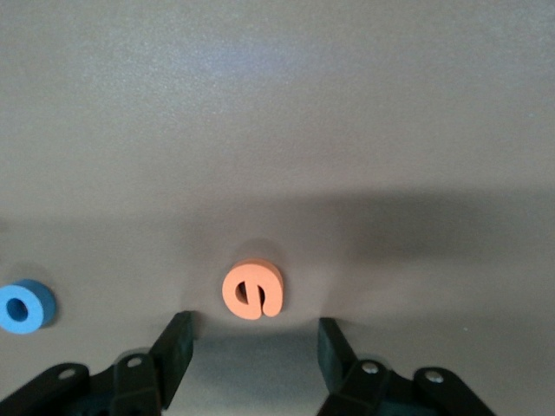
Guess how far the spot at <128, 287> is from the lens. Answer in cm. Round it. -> roughly 15 cm
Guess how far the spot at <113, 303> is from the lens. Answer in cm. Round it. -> roughly 16 cm
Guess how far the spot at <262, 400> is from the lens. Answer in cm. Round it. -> roughly 16 cm
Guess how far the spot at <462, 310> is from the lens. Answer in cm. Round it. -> roughly 14 cm
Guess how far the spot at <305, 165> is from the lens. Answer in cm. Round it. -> roughly 14 cm
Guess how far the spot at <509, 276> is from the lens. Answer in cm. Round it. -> roughly 14 cm
